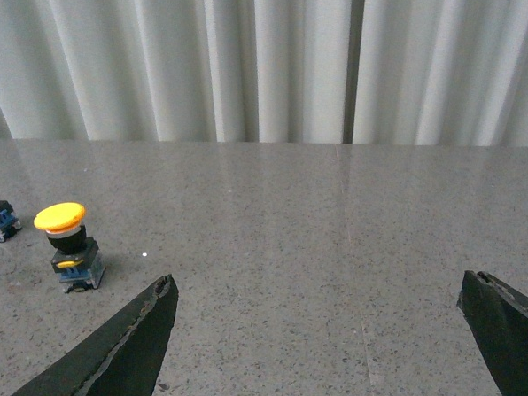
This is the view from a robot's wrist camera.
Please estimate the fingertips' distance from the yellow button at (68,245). Approx. 278 mm
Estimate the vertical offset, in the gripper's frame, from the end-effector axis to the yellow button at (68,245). Down 112 mm
